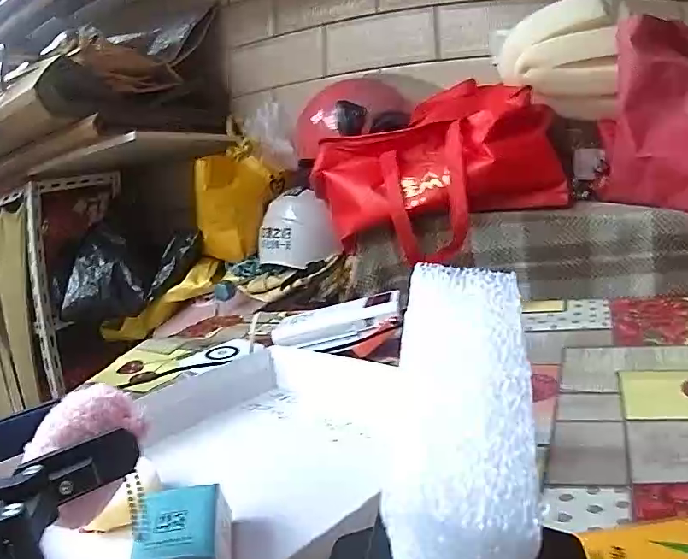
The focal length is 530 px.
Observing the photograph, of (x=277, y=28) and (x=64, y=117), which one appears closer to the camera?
(x=64, y=117)

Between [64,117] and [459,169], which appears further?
[64,117]

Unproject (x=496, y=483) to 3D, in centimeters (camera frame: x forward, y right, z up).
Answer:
(5.7, 1.8, -2.4)

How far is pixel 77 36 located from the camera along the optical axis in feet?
2.933

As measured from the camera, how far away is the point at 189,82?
119.6 cm

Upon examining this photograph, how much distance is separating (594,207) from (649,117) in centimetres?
17.0

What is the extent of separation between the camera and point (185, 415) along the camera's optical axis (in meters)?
0.436

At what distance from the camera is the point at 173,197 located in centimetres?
135.7

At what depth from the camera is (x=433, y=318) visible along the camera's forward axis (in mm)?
81

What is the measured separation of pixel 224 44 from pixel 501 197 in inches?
36.13

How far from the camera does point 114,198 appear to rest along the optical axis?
1281 mm

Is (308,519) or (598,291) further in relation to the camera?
(598,291)

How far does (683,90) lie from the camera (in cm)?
63.2

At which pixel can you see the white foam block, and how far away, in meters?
(467, 450), 0.061 meters

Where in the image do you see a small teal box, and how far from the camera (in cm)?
(180, 540), 23.2 cm

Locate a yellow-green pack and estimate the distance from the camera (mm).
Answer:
(659, 557), 167 mm

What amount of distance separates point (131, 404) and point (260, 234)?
0.892 meters

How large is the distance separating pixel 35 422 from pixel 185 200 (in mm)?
1198

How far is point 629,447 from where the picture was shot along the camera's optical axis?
30.3 cm

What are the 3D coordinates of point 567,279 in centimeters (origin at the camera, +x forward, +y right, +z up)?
(74.2, 33.1, 0.4)
